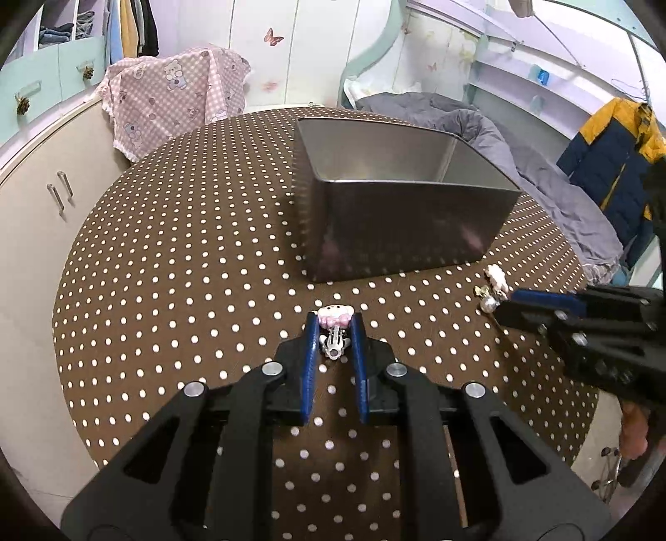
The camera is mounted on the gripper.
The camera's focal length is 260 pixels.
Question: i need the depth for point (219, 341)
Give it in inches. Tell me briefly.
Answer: Point (219, 341) sits 5 in from the camera.

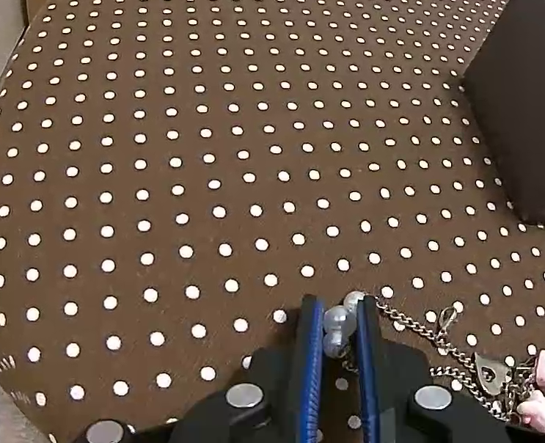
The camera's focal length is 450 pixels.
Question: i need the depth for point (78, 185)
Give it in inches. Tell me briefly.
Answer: Point (78, 185) sits 5 in from the camera.

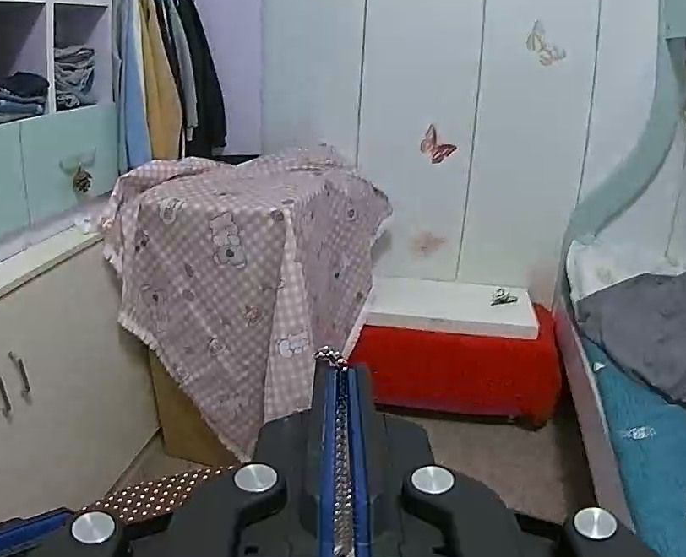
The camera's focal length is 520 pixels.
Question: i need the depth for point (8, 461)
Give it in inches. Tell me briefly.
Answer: Point (8, 461) sits 34 in from the camera.

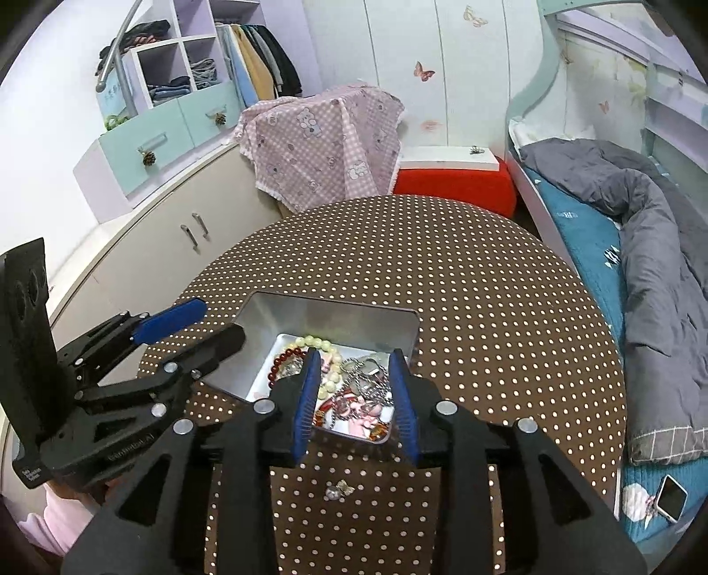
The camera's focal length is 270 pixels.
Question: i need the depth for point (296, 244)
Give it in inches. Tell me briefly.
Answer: Point (296, 244) sits 15 in from the camera.

